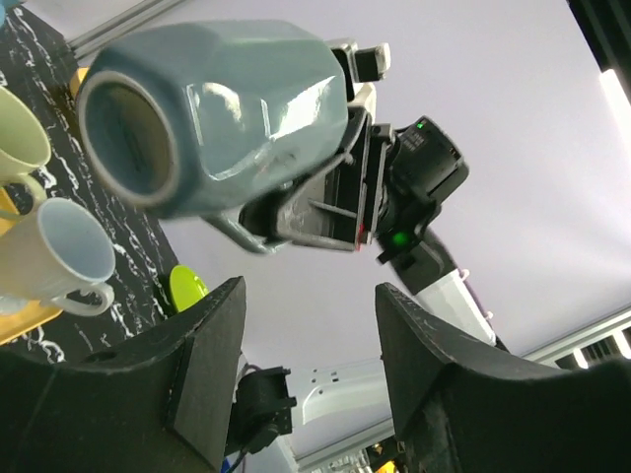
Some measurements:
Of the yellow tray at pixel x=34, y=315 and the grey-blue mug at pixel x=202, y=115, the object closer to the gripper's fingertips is the grey-blue mug.
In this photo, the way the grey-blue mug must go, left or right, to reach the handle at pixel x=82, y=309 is left.
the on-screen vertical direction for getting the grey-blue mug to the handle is down
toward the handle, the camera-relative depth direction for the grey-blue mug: farther
